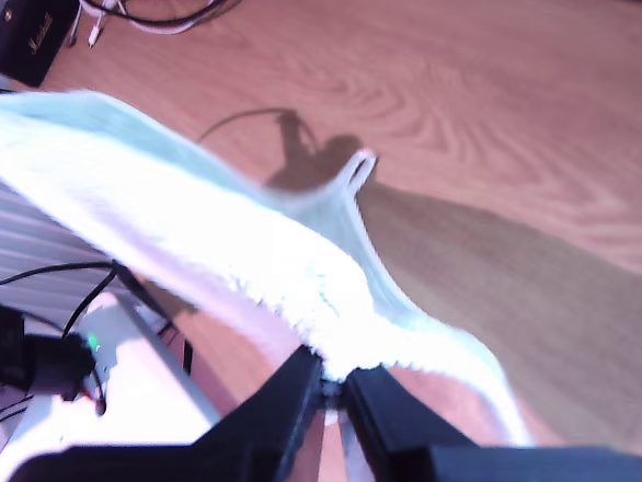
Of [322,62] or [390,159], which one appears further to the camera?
[322,62]

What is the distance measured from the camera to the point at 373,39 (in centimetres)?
44.4

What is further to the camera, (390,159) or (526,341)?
(390,159)

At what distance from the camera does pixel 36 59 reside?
0.753 metres

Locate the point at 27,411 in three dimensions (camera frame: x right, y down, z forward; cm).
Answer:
(-34.4, 20.0, 58.6)

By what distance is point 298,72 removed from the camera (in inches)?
19.11

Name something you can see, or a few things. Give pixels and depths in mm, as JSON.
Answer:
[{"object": "small black speaker", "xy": [31, 32], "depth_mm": 731}]

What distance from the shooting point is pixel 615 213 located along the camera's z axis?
308 millimetres

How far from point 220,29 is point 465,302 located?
1.377ft

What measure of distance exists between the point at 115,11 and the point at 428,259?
58.0 centimetres

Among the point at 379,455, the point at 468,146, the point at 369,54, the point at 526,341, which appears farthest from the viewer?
the point at 369,54

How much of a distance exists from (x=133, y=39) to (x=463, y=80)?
475mm

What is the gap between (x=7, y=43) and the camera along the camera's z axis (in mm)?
718

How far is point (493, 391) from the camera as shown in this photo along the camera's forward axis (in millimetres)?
320

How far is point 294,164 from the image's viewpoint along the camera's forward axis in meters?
0.461

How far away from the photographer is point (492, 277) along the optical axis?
33.9 centimetres

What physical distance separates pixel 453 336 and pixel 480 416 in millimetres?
53

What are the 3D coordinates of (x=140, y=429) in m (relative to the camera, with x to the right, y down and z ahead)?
(-0.173, 0.182, 0.479)
